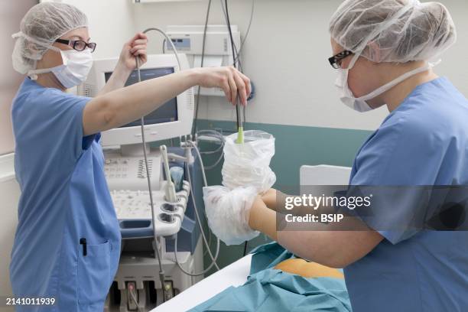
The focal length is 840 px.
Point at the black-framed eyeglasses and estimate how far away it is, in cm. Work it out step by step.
Position in the image: (78, 44)
Edge pixels: (55, 40), (95, 47)
Size in the image = sqrt((95 - 55)^2 + (47 - 40)^2) = 41 px
Physical size ≈ 11.0 cm
Distance from the camera = focal length * physical size / size in the image = 840 * 11.0 / 41 = 225.4 cm
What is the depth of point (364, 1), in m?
1.92
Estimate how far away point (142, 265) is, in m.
2.84
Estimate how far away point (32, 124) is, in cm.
211.9
